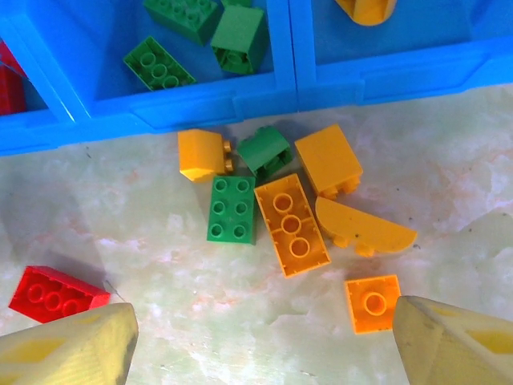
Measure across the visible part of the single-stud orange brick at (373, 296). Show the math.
Real size ~ 3.1 cm
Endpoints: (371, 277), (378, 330)
Apparent size = sqrt((378 - 371)**2 + (330 - 277)**2) = 53 px
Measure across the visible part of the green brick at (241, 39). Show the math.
Real size ~ 4.1 cm
Endpoints: (217, 29), (266, 49)
Apparent size = sqrt((266 - 217)**2 + (49 - 29)**2) = 53 px
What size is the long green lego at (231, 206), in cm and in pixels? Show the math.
Real size ~ 4.7 cm
Endpoints: (231, 176), (231, 242)
Apparent size = 242 - 176 = 66 px
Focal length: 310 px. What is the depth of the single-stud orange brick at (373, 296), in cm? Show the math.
Depth = focal length * real size / apparent size = 310 * 3.1 / 53 = 18.1 cm
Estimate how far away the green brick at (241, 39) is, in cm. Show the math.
Depth = focal length * real size / apparent size = 310 * 4.1 / 53 = 24.0 cm
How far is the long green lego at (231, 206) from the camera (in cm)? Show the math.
Depth = focal length * real size / apparent size = 310 * 4.7 / 66 = 22.1 cm
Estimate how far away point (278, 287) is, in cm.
22.2
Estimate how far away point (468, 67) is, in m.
0.19
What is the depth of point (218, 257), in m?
0.23
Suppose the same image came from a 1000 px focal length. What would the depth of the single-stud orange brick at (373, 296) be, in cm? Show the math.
Depth = focal length * real size / apparent size = 1000 * 3.1 / 53 = 58.5 cm
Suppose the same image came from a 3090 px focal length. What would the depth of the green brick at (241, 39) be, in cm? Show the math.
Depth = focal length * real size / apparent size = 3090 * 4.1 / 53 = 239.0 cm
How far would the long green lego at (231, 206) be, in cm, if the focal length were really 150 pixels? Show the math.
Depth = focal length * real size / apparent size = 150 * 4.7 / 66 = 10.7 cm
